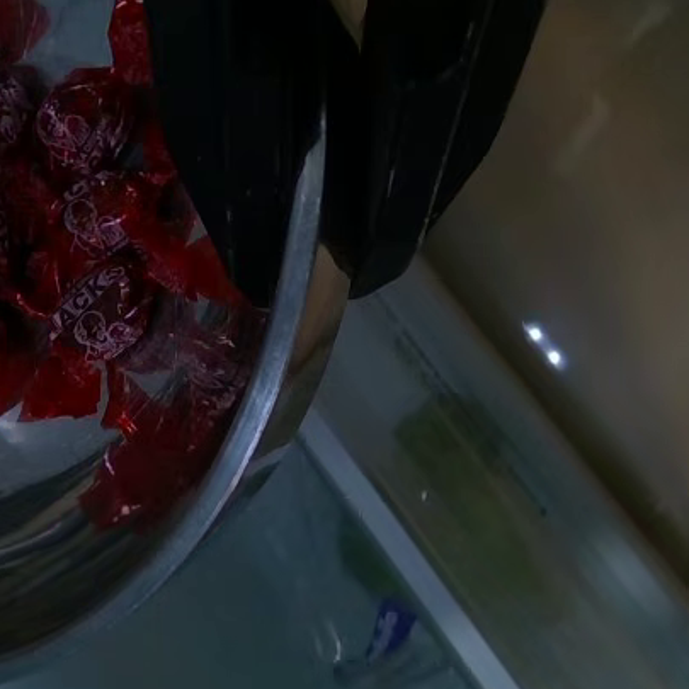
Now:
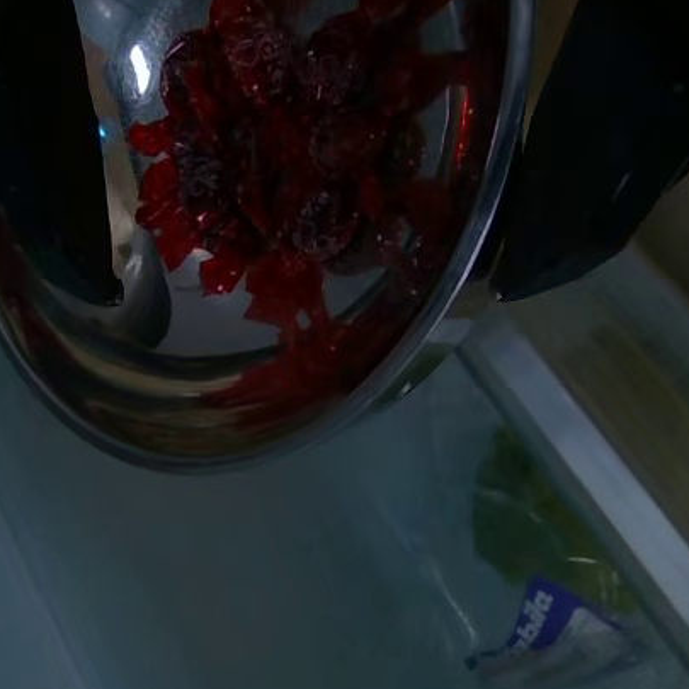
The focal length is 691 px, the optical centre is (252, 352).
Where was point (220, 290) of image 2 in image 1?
moved
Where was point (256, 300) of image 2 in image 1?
moved
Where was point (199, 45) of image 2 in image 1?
moved
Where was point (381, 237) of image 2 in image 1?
moved
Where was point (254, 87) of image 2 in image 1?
moved
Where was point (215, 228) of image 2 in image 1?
moved
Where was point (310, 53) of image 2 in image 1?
moved
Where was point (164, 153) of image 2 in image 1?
moved
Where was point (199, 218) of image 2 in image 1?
moved
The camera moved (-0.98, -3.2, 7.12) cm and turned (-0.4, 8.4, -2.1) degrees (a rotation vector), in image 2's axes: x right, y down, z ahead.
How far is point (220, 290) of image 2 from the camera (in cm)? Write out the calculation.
Same point in image 1: it moved, so can't triangulate
Depth ≈ 16.2 cm
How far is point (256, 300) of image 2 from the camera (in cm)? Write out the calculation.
Same point in image 1: it moved, so can't triangulate
Depth ≈ 15.6 cm
